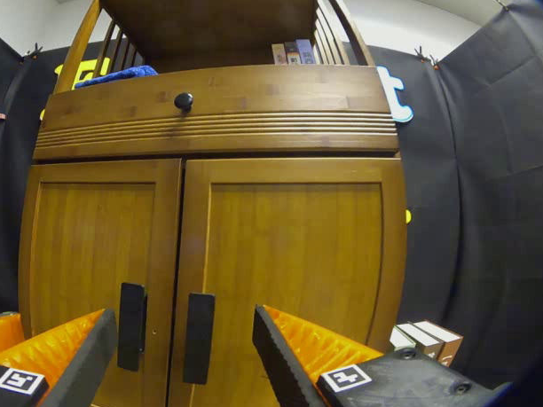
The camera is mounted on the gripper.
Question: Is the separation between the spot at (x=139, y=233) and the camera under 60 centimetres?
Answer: Yes

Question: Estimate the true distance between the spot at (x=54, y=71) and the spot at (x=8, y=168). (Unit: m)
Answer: About 0.542 metres

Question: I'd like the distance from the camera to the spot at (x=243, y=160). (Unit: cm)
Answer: About 36.3 centimetres

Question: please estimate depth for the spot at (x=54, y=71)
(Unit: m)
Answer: About 0.838 metres

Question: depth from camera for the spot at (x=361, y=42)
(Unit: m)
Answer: About 0.403 metres

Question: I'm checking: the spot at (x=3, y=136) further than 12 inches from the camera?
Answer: Yes

